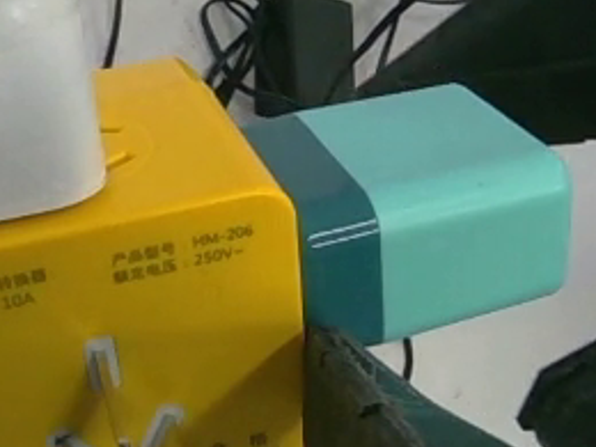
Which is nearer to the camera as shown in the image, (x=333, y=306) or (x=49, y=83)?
(x=49, y=83)

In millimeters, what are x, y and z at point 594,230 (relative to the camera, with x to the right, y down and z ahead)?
(151, 4, 547)

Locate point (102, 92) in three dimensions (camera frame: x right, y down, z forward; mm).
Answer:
(-33, -22, 164)

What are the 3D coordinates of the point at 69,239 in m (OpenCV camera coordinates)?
(-0.030, 0.002, 0.127)

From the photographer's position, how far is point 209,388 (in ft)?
0.470

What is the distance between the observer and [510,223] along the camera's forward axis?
0.507ft

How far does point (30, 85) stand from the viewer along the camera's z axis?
0.119m

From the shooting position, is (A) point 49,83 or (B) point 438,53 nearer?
(A) point 49,83

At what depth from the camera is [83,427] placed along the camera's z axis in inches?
5.47

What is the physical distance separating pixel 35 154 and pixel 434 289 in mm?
65

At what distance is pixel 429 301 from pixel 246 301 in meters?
0.032

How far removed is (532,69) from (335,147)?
94mm

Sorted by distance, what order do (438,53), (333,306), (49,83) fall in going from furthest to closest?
(438,53) → (333,306) → (49,83)

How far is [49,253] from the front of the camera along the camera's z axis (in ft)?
0.414

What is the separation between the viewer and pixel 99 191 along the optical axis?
5.30 inches

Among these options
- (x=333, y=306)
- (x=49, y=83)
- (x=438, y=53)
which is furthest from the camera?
(x=438, y=53)

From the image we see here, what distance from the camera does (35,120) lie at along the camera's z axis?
0.122 metres

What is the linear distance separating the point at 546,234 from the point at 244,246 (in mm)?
50

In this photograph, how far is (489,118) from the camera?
6.66 inches

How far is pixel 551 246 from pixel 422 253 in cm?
2.1

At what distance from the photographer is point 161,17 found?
1.291ft

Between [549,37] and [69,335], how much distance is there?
5.75 inches
